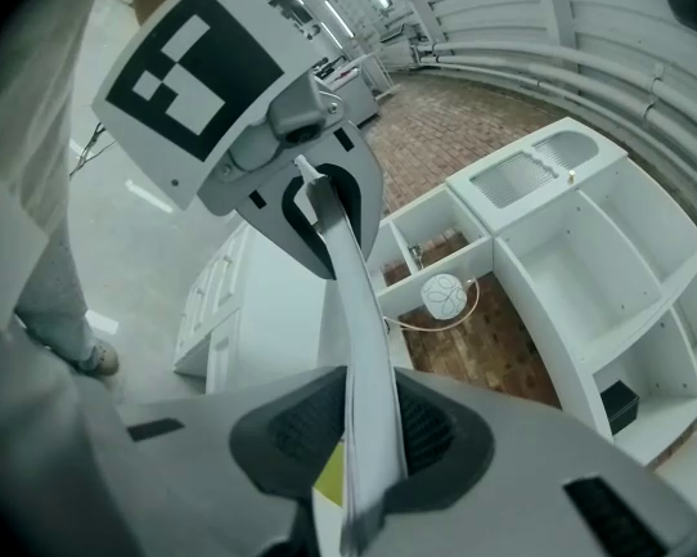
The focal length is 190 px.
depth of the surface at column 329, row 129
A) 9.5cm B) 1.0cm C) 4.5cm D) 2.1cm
A

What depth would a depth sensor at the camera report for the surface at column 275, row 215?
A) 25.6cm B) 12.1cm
B

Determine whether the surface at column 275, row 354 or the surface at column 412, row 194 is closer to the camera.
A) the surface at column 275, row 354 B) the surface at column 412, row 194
A

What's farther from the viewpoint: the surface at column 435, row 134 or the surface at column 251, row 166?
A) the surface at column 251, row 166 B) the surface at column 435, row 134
B

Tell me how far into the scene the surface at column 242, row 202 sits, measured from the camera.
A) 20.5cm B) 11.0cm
B

